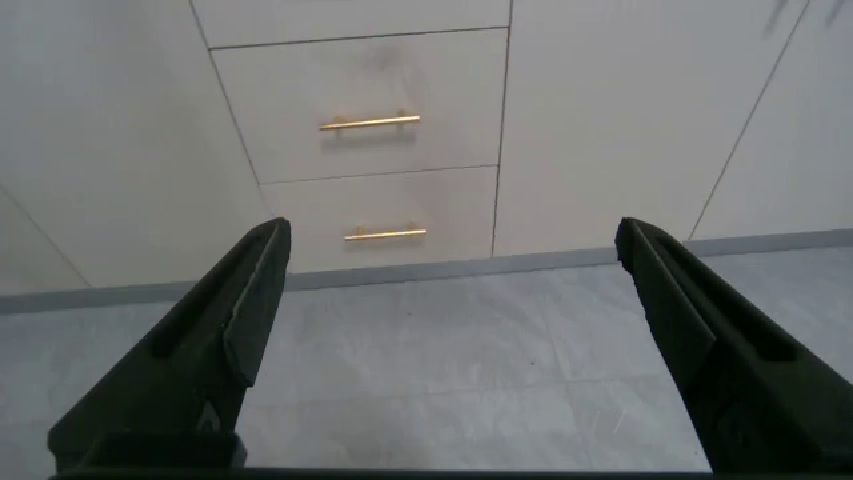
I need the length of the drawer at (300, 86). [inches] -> 16.6 inches
